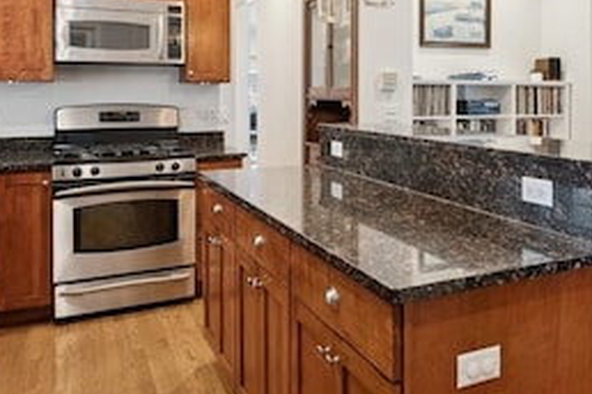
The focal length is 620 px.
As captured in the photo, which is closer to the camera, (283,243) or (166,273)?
(283,243)

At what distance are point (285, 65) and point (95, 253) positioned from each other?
11.0ft

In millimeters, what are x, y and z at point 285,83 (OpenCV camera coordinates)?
(-81, -1238, 6577)

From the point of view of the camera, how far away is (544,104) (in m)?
6.14

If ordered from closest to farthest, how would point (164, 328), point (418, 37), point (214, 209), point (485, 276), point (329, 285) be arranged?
point (485, 276) < point (329, 285) < point (214, 209) < point (164, 328) < point (418, 37)

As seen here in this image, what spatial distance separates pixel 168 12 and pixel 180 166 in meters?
1.07

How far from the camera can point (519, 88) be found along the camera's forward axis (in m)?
6.02

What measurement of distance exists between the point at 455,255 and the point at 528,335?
0.25 metres

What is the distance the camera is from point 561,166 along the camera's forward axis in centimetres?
163

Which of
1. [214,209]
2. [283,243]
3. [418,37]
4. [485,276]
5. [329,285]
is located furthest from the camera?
[418,37]

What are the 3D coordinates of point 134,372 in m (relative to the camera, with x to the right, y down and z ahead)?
(-0.73, 0.80, 3.24)

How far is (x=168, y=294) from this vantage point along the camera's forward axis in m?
4.07

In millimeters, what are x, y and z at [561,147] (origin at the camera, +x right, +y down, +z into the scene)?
(852, -159, 1889)

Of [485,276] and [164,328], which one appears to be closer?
[485,276]

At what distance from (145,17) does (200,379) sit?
2300mm

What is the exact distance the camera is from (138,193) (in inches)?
151

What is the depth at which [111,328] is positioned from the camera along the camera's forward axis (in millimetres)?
3811

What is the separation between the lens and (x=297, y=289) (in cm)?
192

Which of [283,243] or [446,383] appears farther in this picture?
[283,243]

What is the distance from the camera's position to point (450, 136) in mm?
2443

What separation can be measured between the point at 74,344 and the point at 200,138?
62.5 inches

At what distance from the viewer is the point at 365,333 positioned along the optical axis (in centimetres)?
149

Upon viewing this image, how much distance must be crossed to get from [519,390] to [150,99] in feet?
11.8
